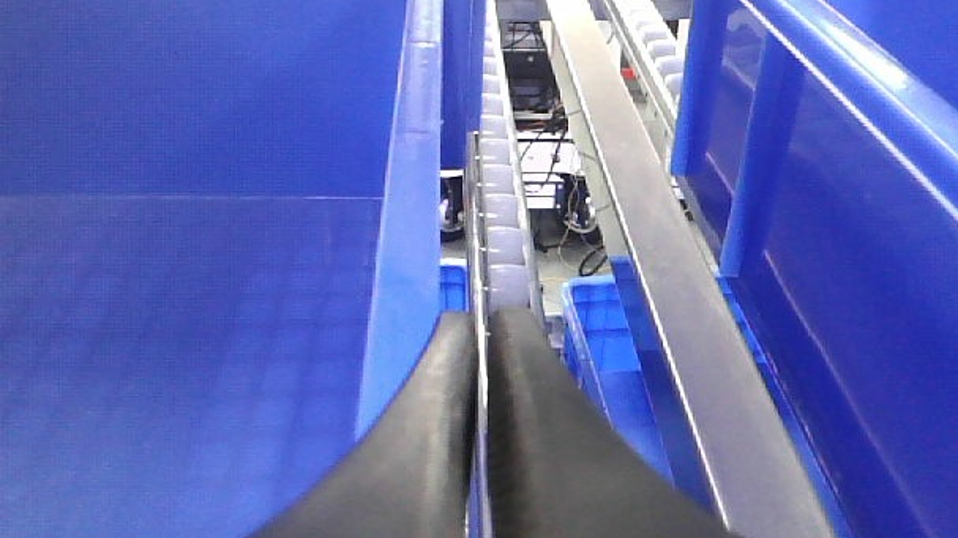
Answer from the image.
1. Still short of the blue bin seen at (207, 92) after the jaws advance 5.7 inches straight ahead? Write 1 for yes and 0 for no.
1
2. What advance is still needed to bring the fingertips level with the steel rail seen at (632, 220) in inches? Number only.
11.1
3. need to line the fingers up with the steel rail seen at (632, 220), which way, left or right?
right
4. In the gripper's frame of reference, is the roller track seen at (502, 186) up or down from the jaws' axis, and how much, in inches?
5.2 down
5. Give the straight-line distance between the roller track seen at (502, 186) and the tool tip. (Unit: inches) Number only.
15.8
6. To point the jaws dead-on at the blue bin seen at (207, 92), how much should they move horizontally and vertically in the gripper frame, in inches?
6.0 to the left, then 2.0 down
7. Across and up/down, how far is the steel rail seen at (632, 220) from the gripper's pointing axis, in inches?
3.3 to the right, then 4.3 down
